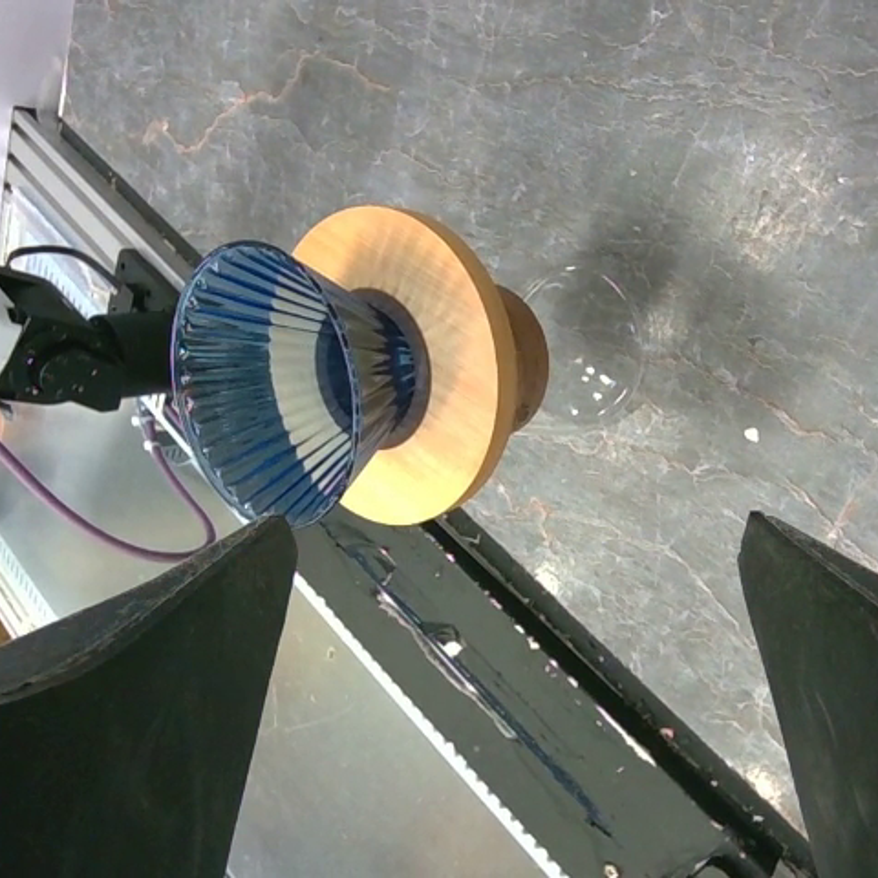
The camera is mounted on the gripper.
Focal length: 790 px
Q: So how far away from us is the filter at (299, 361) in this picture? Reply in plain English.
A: The filter at (299, 361) appears at a camera distance of 30.9 centimetres.
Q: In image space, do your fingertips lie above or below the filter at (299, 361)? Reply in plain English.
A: The fingertips appear below the filter at (299, 361) in the photo.
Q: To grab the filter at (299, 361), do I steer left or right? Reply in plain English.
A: The lateral correction needed for the filter at (299, 361) is to the left.
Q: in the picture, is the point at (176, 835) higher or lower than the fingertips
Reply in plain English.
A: The point at (176, 835) is lower in the picture.
